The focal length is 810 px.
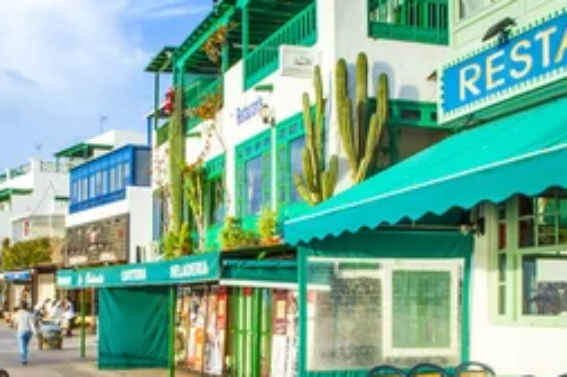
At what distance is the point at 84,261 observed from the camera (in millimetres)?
32909

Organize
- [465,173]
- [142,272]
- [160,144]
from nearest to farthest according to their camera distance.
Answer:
[465,173] → [142,272] → [160,144]

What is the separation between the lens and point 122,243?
30411 millimetres

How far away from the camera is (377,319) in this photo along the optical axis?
9.69 m

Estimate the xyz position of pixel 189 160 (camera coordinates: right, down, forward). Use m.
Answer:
(-2.25, -0.65, 19.23)

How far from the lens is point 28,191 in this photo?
48.9 meters

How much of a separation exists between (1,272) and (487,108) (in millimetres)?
38071

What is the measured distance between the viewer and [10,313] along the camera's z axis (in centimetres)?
3906

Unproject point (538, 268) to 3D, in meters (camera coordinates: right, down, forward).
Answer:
(2.74, 0.89, 9.20)

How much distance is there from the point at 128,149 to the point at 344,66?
67.8ft

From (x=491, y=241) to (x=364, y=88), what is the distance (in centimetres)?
345

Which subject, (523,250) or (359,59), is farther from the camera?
(359,59)

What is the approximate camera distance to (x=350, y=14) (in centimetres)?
1272

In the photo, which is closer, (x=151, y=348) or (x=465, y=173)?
(x=465, y=173)

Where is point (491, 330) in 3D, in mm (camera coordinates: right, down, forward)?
(2400, 1675, 9696)

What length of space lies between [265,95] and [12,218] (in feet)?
121

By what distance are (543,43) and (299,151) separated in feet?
17.8

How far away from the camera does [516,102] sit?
378 inches

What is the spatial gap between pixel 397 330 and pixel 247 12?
9084 millimetres

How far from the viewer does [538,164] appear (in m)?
5.90

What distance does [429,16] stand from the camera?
14051 mm

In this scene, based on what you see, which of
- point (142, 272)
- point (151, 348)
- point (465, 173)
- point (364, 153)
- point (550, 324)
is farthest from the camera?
point (151, 348)

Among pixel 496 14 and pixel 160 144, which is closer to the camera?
pixel 496 14
